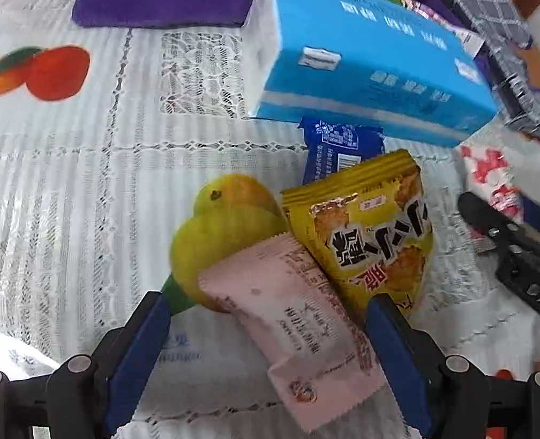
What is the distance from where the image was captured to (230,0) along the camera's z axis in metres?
0.180

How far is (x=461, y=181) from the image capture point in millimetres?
205

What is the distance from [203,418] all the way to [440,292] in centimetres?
13.0

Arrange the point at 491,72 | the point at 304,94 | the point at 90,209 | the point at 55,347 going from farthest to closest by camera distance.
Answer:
the point at 491,72
the point at 304,94
the point at 90,209
the point at 55,347

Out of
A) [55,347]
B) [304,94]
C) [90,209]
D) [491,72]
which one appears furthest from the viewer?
[491,72]

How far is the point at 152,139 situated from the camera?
0.149 metres

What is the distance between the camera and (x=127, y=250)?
0.124 metres

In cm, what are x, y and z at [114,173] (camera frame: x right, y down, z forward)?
(-7.0, -2.0, 13.6)

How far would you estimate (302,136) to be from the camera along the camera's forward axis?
0.175m

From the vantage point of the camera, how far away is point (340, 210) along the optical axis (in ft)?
0.375

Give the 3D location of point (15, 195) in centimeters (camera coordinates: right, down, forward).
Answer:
(-11.5, -1.0, 11.7)

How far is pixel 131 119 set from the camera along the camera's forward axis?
150mm

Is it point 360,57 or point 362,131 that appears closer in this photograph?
point 360,57

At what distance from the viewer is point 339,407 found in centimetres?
10.1

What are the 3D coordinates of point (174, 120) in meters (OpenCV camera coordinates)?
(-0.048, -0.050, 0.157)

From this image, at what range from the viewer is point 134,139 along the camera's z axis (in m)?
0.146

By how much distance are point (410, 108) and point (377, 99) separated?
2.4 centimetres

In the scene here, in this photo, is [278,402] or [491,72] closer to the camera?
[278,402]

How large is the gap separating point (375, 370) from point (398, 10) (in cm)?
20.4

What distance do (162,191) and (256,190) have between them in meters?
0.043

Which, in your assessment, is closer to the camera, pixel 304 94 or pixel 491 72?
pixel 304 94

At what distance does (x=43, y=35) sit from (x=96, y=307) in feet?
0.608

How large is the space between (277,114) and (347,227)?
8.4 cm
